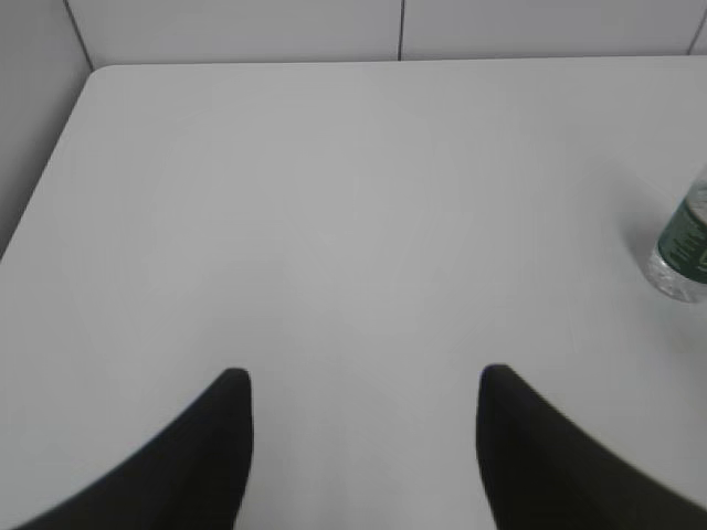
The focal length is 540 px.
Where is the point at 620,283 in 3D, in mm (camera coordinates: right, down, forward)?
(231, 31, 473)

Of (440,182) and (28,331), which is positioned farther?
(440,182)

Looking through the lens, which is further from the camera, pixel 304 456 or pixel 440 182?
pixel 440 182

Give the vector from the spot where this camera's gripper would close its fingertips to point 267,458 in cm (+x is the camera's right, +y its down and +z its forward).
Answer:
(-6.0, 10.7, 24.7)

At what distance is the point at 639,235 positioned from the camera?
512 mm

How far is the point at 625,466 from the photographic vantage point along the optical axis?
8.0 centimetres

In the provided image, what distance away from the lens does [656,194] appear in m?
0.552

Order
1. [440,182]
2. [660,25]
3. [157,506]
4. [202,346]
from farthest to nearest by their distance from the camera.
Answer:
[660,25], [440,182], [202,346], [157,506]

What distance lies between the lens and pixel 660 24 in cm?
72.5

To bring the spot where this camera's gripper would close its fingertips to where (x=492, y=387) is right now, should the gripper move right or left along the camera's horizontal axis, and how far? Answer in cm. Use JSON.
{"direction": "right", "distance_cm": 2.4}

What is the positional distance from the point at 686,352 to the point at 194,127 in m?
0.532

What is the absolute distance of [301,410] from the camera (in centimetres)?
39.0

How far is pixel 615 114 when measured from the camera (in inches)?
25.61

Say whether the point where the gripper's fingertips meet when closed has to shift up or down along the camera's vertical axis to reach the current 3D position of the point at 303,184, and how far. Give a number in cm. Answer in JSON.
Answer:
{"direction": "up", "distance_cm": 9.9}

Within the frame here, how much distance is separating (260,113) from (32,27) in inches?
10.21

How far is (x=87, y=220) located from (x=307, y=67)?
0.349 meters

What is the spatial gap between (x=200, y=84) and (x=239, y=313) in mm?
369

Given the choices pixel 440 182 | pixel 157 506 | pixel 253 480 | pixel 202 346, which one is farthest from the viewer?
pixel 440 182

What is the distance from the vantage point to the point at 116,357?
0.420 metres

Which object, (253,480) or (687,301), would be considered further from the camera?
(687,301)

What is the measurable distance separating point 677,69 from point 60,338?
2.568 feet

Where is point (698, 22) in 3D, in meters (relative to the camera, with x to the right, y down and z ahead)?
(0.457, -0.297, 0.725)

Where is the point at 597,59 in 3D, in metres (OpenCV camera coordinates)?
(0.329, -0.254, 0.740)

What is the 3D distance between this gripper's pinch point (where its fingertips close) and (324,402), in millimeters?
286

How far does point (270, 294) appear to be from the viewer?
1.517ft

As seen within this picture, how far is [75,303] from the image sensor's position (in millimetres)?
455

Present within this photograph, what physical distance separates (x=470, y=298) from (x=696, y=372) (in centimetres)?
17.4
